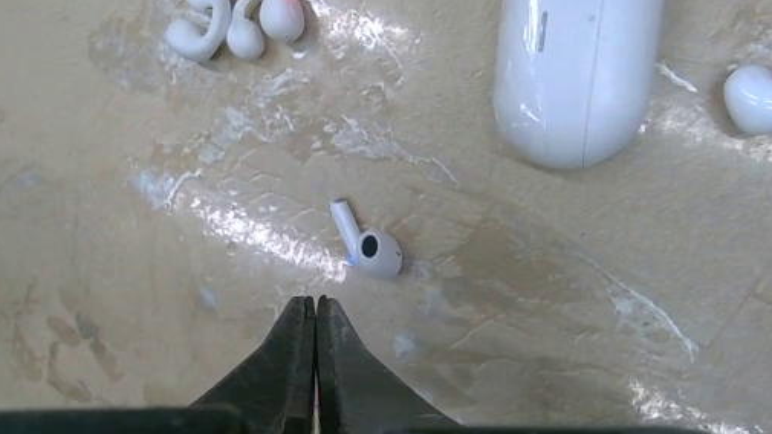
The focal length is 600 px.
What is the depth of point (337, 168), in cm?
20.2
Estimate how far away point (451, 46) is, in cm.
18.5
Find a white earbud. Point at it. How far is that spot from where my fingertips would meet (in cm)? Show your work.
Where the fingertips would meet: at (316, 311), depth ≈ 14.9 cm
White earbud: at (760, 100), depth ≈ 14.8 cm
Forward = object depth - fingertip depth = 14.8 - 14.9 = -0.1 cm
Right of the fingertips ≈ 11.1 cm
Down from the fingertips ≈ -5.2 cm
Distance = sqrt(forward^2 + right^2 + down^2) = sqrt((-0.1)^2 + 11.1^2 + (-5.2)^2) = 12.3 cm
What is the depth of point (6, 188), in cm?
25.7
